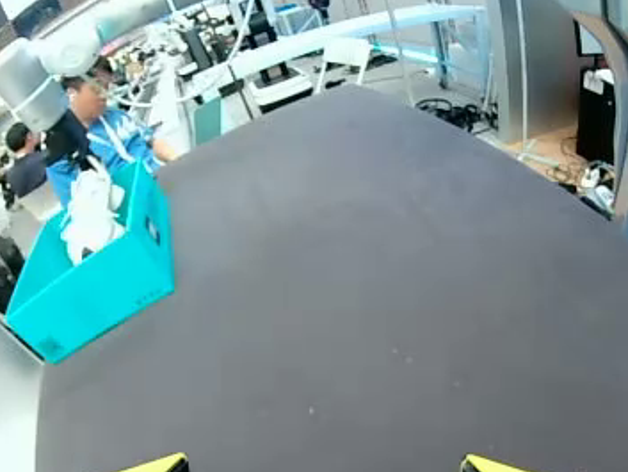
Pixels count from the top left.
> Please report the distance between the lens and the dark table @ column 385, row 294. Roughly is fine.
Approximately 46 cm.
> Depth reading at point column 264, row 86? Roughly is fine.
Around 335 cm.
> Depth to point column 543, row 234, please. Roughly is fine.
I'd say 46 cm.
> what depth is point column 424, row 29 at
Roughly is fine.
368 cm or so.
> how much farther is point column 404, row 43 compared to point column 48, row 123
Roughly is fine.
I'd say 360 cm.
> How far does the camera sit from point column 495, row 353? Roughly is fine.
Roughly 35 cm from the viewpoint.
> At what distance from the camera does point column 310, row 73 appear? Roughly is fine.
The camera is 380 cm from point column 310, row 73.
